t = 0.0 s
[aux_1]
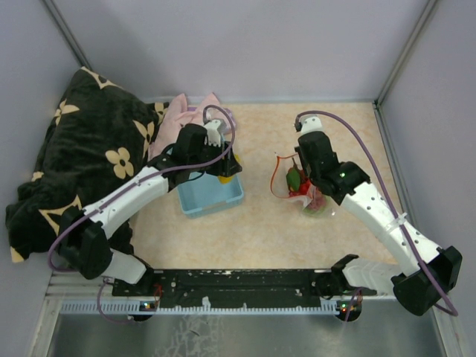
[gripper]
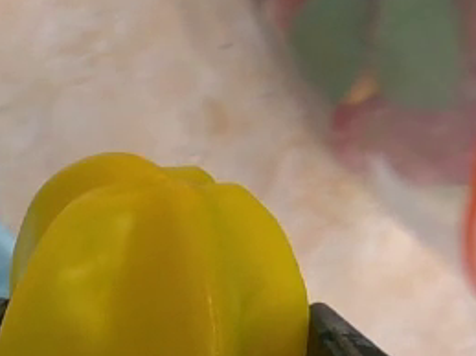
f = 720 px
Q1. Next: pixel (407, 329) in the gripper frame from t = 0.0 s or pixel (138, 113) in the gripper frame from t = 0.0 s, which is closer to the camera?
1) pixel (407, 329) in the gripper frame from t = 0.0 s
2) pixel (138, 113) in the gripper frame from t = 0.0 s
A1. 2) pixel (138, 113) in the gripper frame from t = 0.0 s

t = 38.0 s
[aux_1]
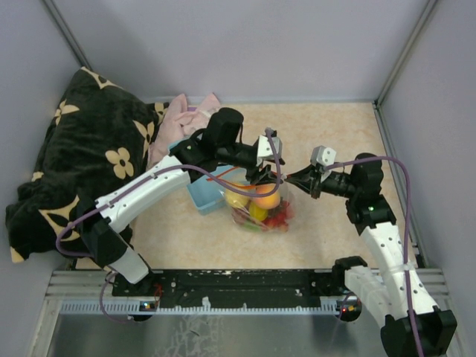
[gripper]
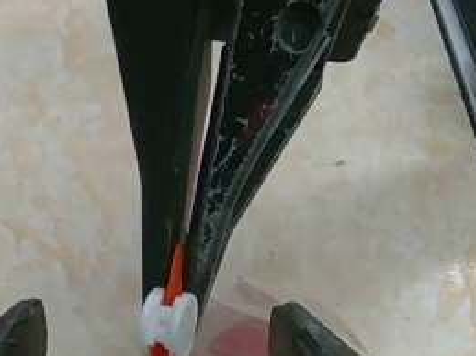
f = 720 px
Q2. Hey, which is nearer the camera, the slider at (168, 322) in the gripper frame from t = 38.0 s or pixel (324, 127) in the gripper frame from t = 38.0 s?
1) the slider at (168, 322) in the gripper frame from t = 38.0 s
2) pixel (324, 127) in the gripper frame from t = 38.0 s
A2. 1) the slider at (168, 322) in the gripper frame from t = 38.0 s

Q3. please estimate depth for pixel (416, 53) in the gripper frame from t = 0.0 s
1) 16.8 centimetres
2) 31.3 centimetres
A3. 2) 31.3 centimetres

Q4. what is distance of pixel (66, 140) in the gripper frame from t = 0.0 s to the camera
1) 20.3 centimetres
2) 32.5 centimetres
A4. 2) 32.5 centimetres

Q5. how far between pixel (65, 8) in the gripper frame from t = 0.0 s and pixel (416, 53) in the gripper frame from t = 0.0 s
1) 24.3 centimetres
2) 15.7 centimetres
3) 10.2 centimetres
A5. 2) 15.7 centimetres

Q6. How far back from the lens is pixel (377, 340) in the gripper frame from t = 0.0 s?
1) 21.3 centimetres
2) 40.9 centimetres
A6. 2) 40.9 centimetres

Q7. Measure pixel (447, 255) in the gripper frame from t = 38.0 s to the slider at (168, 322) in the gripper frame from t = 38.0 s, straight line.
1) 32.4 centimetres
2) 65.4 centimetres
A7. 1) 32.4 centimetres

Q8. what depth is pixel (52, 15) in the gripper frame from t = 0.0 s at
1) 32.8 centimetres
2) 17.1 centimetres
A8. 1) 32.8 centimetres

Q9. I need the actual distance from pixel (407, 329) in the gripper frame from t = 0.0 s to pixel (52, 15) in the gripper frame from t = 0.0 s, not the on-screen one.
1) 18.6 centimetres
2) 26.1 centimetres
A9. 2) 26.1 centimetres

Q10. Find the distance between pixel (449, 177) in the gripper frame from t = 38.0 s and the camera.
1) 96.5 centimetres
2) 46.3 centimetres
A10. 2) 46.3 centimetres

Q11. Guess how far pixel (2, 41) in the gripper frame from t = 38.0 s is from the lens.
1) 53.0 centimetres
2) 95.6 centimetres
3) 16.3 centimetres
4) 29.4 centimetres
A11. 1) 53.0 centimetres

